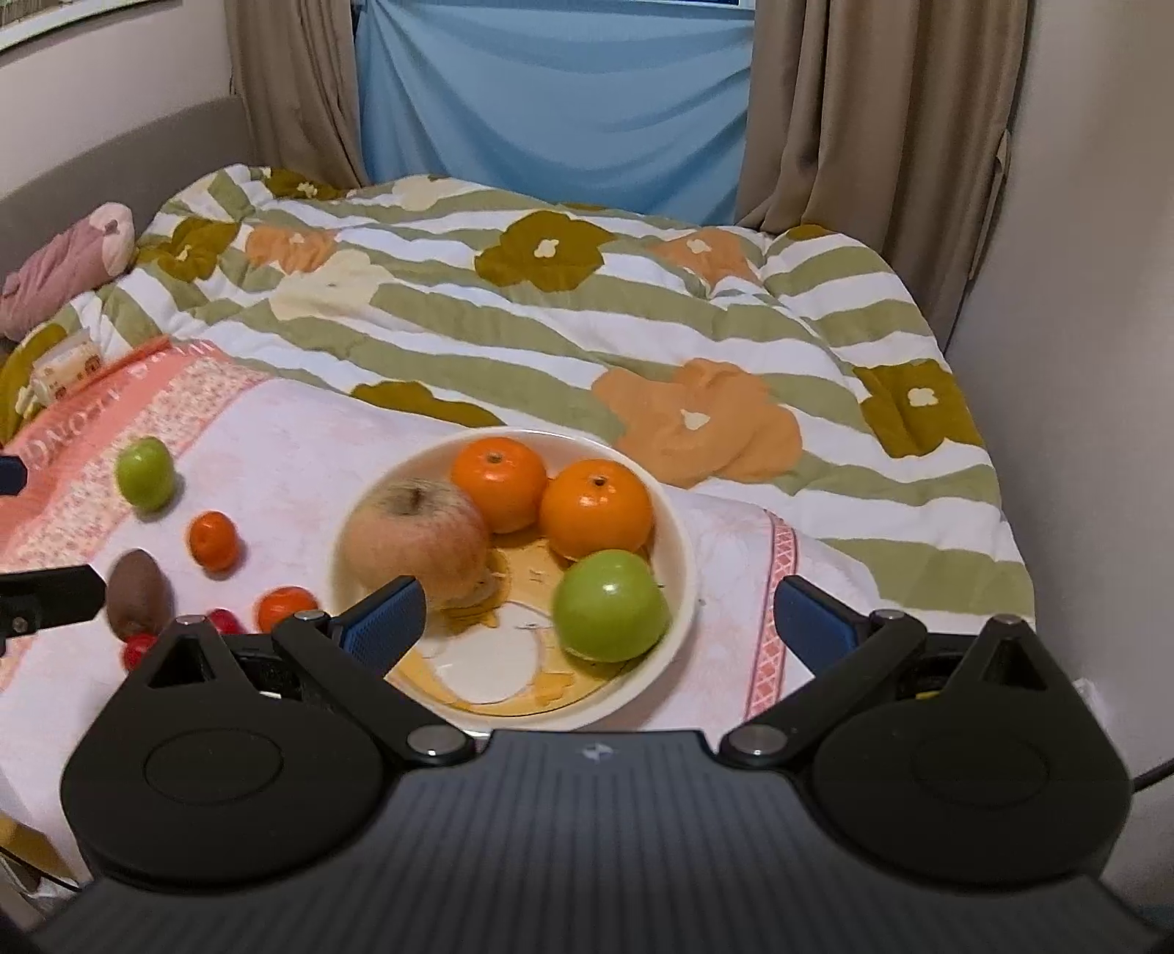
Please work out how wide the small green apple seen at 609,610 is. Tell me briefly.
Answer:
I'd say 53 millimeters.
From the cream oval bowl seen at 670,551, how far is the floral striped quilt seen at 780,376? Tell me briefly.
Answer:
I'd say 518 millimeters.
